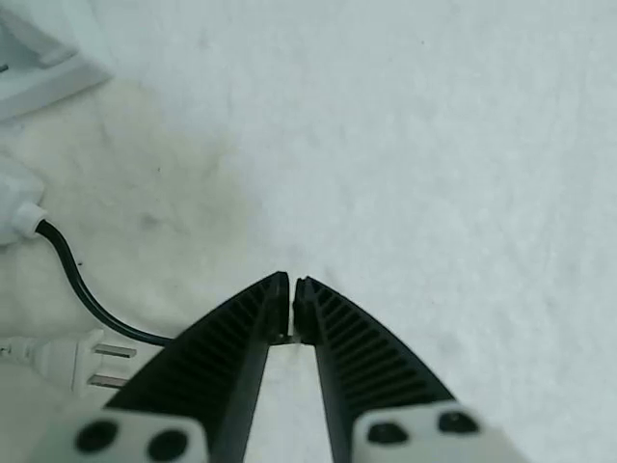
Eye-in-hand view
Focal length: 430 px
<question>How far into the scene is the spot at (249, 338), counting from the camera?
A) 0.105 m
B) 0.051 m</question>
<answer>A</answer>
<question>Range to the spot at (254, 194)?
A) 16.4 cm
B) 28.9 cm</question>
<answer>A</answer>
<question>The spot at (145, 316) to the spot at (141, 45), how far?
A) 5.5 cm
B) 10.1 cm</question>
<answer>B</answer>
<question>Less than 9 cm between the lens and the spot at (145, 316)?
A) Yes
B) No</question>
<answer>B</answer>
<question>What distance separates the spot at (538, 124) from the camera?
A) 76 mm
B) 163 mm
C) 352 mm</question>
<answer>B</answer>
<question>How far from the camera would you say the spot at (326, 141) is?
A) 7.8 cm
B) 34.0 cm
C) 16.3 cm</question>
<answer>C</answer>
